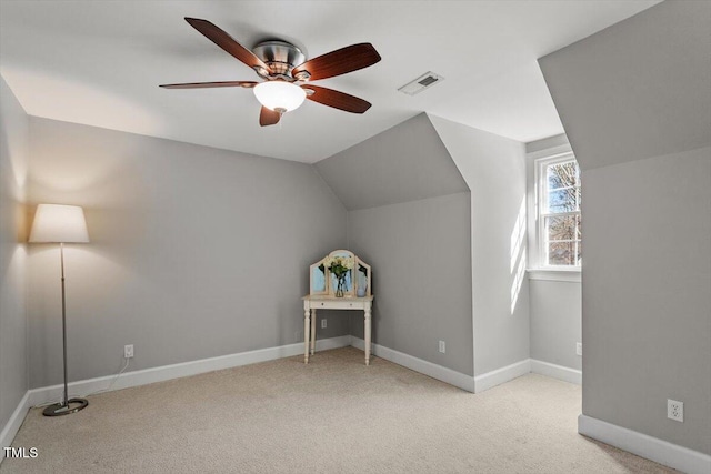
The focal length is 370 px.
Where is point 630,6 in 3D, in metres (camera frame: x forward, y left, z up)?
(1.70, -1.27, 1.06)

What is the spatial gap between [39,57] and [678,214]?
12.7ft

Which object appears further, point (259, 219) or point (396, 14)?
point (259, 219)

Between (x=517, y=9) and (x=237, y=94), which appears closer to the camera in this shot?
(x=517, y=9)

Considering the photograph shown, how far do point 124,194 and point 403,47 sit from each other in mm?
2923

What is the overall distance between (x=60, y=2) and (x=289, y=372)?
3331 mm

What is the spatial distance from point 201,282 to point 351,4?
10.2ft

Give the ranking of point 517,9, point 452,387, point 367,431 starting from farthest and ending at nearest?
point 452,387 → point 367,431 → point 517,9

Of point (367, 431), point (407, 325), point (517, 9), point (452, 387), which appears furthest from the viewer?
point (407, 325)

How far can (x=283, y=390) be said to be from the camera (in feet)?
11.0

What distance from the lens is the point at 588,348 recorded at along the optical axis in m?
2.54

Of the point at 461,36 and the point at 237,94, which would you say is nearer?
the point at 461,36

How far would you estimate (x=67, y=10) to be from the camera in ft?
5.73

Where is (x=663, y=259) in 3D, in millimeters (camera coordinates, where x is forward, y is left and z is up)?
(2211, -1844, -133)

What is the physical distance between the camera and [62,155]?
3.21 m

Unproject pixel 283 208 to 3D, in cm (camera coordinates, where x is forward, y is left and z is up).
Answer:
(445, 86, 35)

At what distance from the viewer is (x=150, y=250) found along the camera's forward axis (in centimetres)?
362

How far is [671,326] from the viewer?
2.17m

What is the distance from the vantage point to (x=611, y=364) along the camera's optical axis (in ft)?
7.96

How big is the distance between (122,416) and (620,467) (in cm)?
340

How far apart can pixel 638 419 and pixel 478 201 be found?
1.94 metres

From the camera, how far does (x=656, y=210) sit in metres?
2.25

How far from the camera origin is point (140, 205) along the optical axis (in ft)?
11.7
